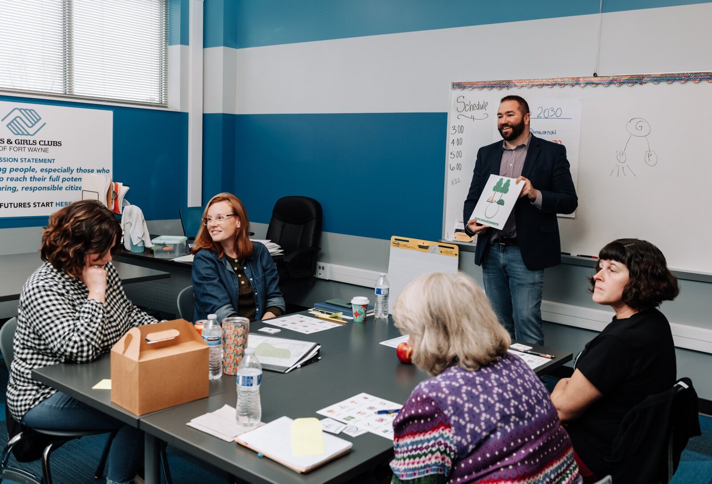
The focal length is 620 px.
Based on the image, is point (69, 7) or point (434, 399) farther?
point (69, 7)

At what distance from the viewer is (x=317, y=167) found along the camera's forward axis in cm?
536

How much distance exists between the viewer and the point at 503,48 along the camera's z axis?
4.23 m

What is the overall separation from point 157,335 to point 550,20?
333 centimetres

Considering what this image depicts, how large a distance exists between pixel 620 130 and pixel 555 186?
0.56 meters

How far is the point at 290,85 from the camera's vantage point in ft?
18.1

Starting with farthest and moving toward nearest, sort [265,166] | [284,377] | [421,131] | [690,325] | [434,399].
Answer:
[265,166] > [421,131] > [690,325] > [284,377] > [434,399]

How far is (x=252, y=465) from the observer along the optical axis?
147cm

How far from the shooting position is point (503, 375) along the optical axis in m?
1.41

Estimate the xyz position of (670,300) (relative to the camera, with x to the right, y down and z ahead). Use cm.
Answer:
(106, 19, 208)

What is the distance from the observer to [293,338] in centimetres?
250

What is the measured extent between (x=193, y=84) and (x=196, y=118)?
31 cm

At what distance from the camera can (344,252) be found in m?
5.27

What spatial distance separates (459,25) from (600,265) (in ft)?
8.98

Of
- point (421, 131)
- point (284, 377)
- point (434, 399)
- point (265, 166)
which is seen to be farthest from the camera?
point (265, 166)

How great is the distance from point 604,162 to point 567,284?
817 mm

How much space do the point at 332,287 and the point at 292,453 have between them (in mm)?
3869

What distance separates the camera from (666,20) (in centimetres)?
360

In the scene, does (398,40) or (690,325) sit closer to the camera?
(690,325)

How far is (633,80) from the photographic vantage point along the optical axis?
147 inches

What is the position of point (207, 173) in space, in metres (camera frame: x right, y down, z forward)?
(-1.42, -0.66, 5.95)

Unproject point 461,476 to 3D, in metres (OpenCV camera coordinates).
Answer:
(0.23, 0.51, 1.33)

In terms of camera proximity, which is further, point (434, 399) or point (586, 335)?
point (586, 335)
